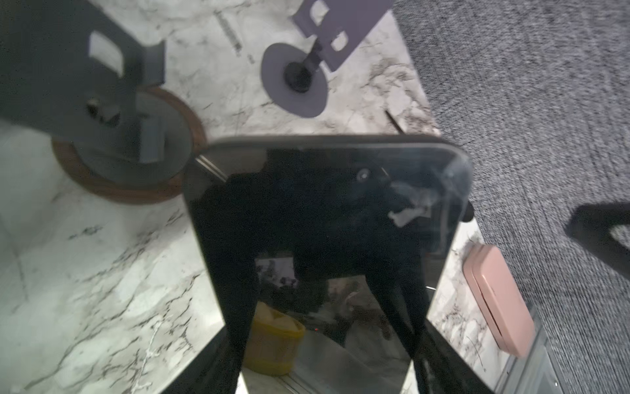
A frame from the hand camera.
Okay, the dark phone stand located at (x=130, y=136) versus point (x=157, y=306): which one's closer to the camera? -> dark phone stand located at (x=130, y=136)
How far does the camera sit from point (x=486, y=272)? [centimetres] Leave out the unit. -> 32.6
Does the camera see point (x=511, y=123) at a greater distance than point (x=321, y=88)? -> Yes.
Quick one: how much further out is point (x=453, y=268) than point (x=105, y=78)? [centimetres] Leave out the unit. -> 22.8
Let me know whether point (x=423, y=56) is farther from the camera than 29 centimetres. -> Yes.
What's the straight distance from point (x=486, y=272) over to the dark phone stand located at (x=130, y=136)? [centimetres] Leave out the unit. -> 42.3
